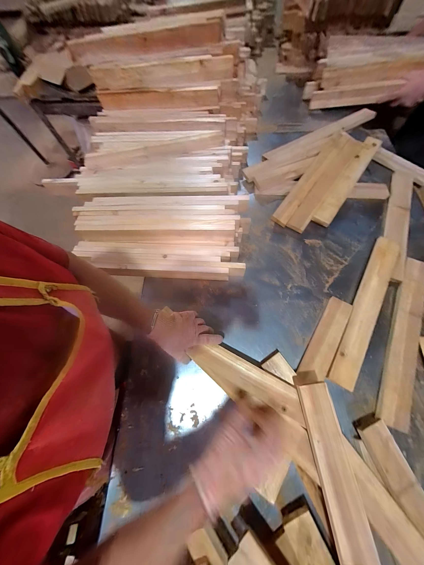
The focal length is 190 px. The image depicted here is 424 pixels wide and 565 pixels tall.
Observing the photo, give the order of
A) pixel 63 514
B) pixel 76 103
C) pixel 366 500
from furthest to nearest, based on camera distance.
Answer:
pixel 76 103
pixel 366 500
pixel 63 514

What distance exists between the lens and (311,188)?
0.71 meters

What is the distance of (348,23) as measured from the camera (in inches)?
37.89

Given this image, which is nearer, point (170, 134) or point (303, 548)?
point (303, 548)

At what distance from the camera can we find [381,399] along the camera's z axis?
475 millimetres

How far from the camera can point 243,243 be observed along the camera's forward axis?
661 millimetres

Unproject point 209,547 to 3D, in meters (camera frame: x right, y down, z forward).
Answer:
(-0.005, 0.509, 0.364)

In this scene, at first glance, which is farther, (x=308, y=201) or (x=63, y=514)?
(x=308, y=201)

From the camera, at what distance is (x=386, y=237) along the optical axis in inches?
24.80

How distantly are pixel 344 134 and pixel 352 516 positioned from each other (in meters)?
1.22

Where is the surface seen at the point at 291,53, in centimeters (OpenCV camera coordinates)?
(45.0, -130.3, 108.0)

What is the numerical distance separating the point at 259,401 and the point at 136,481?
13.92 inches

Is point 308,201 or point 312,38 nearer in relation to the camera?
point 308,201

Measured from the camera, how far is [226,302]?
59.6 centimetres

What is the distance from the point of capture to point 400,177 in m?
0.74

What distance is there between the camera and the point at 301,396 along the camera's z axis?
39.4cm

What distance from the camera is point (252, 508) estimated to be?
1.431 feet

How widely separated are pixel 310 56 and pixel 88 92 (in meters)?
1.22

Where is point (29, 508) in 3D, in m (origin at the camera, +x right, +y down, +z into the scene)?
(-0.152, 0.188, 0.158)

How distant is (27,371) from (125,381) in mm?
389

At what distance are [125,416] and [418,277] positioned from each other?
940 mm

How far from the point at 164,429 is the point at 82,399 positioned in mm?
365

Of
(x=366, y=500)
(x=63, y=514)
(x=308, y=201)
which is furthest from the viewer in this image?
(x=308, y=201)
